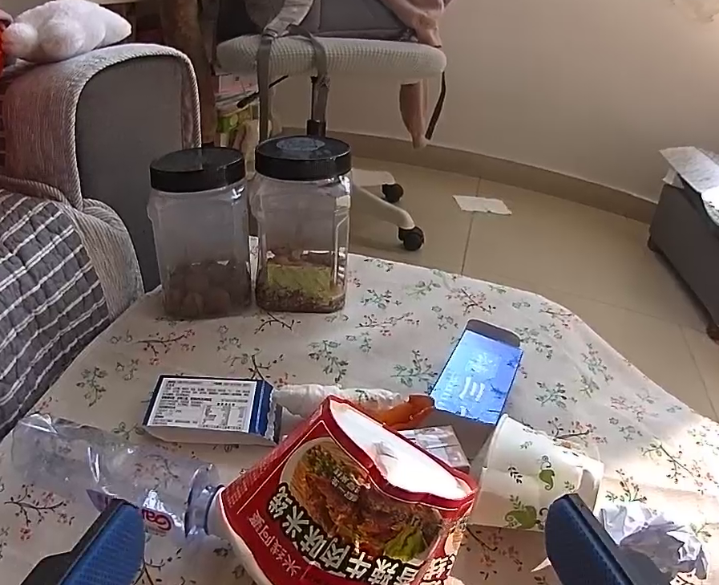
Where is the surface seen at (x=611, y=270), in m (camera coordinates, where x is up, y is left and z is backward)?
(0.080, -0.694, -1.246)

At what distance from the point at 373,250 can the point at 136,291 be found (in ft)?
2.44

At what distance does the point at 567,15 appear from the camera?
4.646 feet

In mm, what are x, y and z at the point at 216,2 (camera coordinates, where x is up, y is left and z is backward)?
(719, 334, -1019)

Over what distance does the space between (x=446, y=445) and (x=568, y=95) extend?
1.65m

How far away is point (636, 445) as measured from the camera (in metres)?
0.37

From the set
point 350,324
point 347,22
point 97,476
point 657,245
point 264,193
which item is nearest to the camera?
point 97,476

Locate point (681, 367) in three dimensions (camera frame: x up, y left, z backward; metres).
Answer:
(-0.137, -0.704, -0.905)

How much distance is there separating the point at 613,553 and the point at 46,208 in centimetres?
49.3

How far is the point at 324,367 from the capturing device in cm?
42.5

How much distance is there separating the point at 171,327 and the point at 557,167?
1.63 m

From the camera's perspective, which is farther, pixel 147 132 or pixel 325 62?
pixel 325 62

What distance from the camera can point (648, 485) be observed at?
0.32m

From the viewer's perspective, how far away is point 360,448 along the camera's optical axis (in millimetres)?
207

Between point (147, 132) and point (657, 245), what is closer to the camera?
point (147, 132)

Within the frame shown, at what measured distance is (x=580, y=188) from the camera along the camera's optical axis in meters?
1.69

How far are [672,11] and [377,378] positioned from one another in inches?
69.16

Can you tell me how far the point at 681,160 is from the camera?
1.24 m

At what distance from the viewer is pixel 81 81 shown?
37.9 cm

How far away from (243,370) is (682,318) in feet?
3.75

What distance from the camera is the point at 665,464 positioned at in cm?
34.4

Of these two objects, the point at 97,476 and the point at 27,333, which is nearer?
the point at 97,476

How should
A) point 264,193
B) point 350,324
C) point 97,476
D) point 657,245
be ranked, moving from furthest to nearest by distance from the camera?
point 657,245, point 350,324, point 264,193, point 97,476
